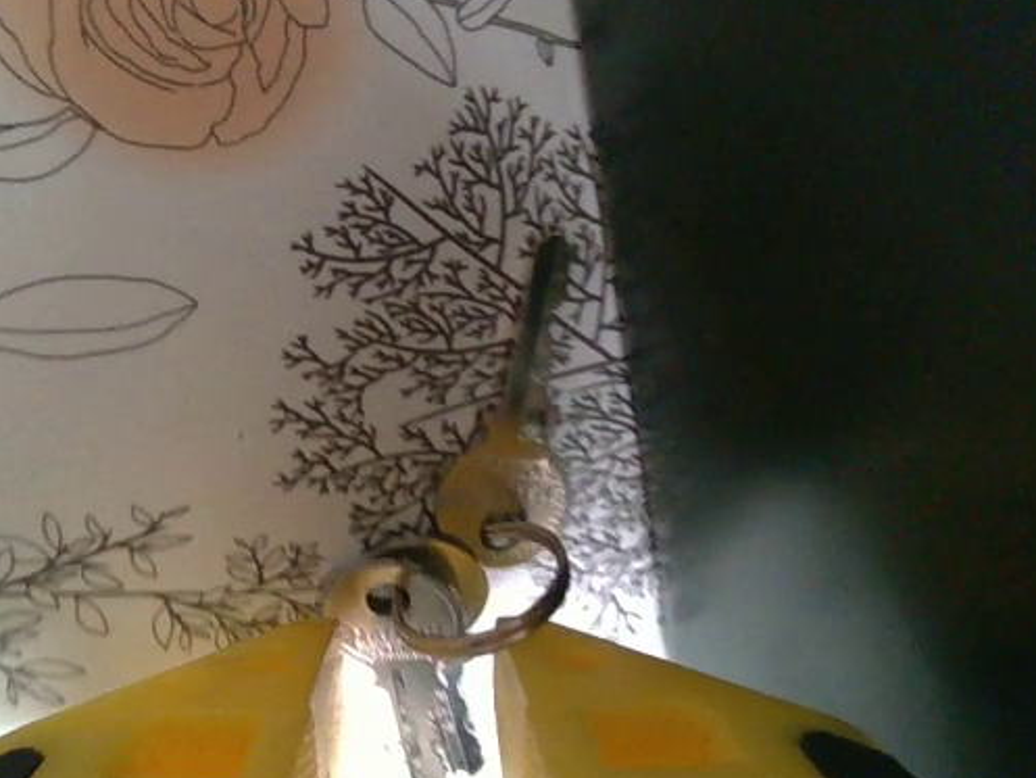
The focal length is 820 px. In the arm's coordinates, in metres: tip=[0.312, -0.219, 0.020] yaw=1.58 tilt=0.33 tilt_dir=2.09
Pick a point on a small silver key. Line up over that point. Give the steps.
Small silver key: pixel (422, 728)
Where the gripper would land: (413, 638)
Offset right in the picture ≈ 0.002 m
Offset up in the picture ≈ -0.017 m
Picture right, in the arm's axes = (cos(yaw), sin(yaw)) = (cos(1.58), sin(1.58)) = (-0.009, 1.000)
Picture up, in the arm's axes = (-sin(yaw), cos(yaw)) = (-1.000, -0.009)
Move = offset right · picture right + offset up · picture up = 0.002 · (-0.009, 1.000) + (-0.017) · (-1.000, -0.009) = (0.017, 0.002) m
Goal = tip + move = (0.312, -0.219) + (0.017, 0.002) = (0.329, -0.217) m
Length of the move = √(0.017² + 0.002²) = 0.017 m
Lined up before moving (within 0.02 m)? 0.017 < 0.02, so yes
